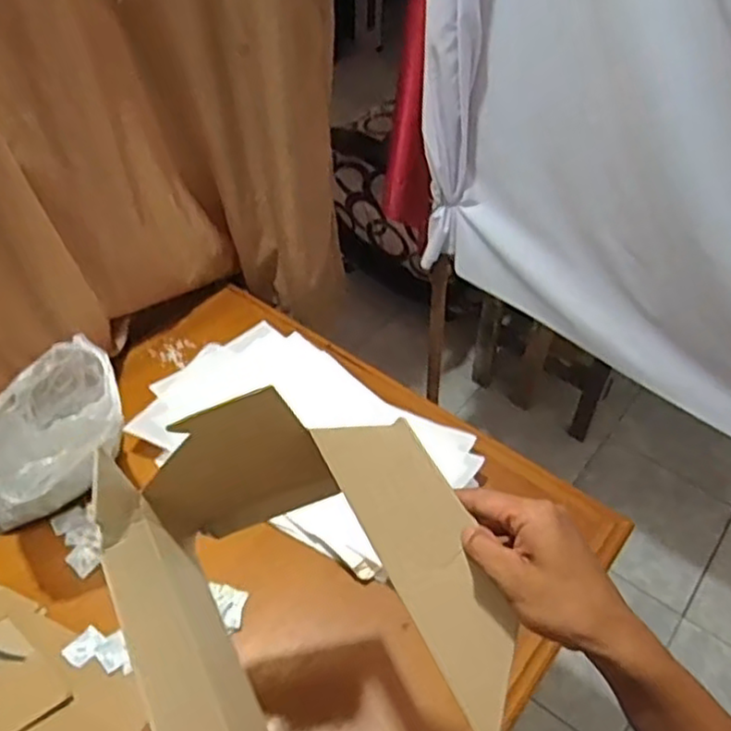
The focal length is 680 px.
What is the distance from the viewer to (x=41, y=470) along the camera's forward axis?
735 mm

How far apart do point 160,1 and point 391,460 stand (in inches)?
25.91

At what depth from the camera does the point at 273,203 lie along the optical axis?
107.8 cm

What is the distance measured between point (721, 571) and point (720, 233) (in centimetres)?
106.8

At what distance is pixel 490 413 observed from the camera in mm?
2046

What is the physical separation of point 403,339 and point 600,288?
1.027 meters

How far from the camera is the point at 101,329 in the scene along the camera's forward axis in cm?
99.2

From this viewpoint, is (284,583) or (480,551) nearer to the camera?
(480,551)

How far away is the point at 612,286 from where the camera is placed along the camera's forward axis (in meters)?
1.135

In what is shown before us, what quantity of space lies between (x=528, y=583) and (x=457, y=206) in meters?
0.949

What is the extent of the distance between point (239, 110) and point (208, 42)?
9.3 cm

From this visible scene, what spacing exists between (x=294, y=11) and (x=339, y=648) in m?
0.797

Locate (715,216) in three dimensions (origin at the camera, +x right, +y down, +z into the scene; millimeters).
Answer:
(487, -207, 929)

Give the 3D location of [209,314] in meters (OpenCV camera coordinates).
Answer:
(-0.262, -0.083, 1.191)

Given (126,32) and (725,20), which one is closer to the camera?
(725,20)

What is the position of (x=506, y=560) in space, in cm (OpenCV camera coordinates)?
(8.2, 11.4, 38.4)

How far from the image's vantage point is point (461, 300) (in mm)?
2099

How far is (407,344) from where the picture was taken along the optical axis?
213.0 centimetres

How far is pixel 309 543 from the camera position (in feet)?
2.813

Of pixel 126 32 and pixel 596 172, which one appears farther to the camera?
pixel 596 172

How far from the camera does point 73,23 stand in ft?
2.566

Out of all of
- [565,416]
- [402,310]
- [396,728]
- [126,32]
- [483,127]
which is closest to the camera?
[396,728]

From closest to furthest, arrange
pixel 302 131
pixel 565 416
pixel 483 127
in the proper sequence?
pixel 302 131 < pixel 483 127 < pixel 565 416
